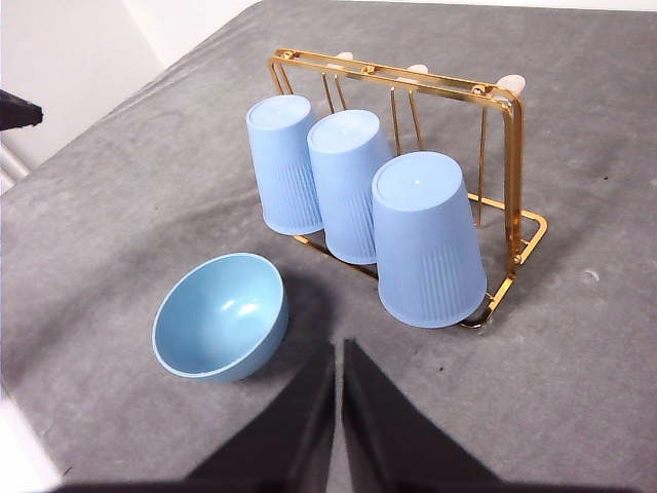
[request] Please report the distance between the lens and the surface at (x=592, y=443). Report lengths in mm. No need to be exact. Don't use digits.
[reply] Two hundred ninety-eight millimetres.
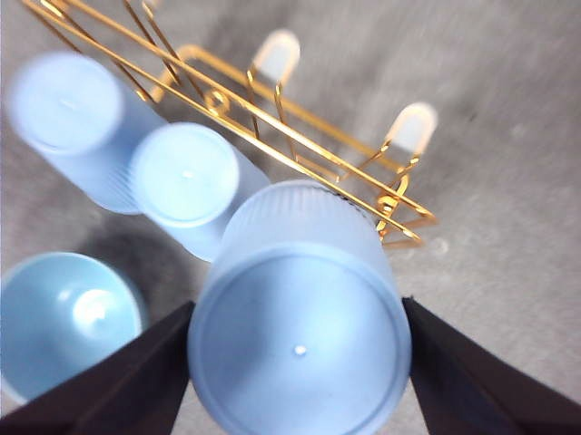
[request] Please report the distance between the lens and the surface at (x=343, y=323). Report lengths in mm. No need to be exact. Don't use digits.
[reply] One hundred one millimetres.
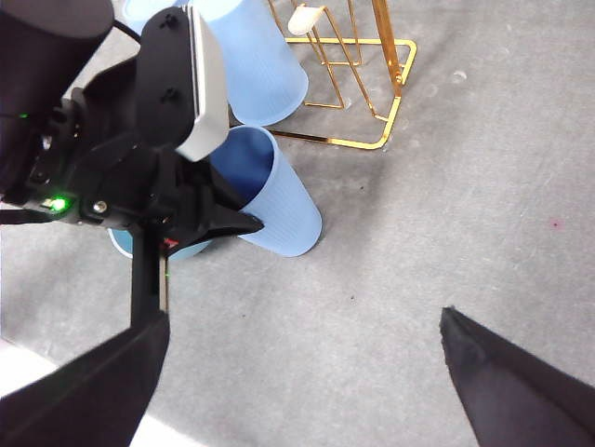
[request] Please report the distance between the lens and the surface at (x=347, y=363). Report lengths in mm. No need to be exact. Don't use digits.
[reply] Three hundred thirty-four millimetres.
